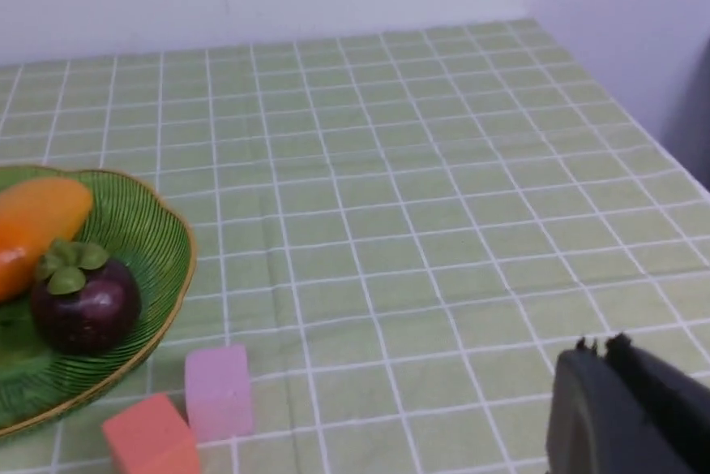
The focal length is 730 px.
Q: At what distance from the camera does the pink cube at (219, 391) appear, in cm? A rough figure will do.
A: 40 centimetres
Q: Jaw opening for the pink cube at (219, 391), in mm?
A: 35 millimetres
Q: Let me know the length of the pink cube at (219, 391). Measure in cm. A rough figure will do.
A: 5 centimetres
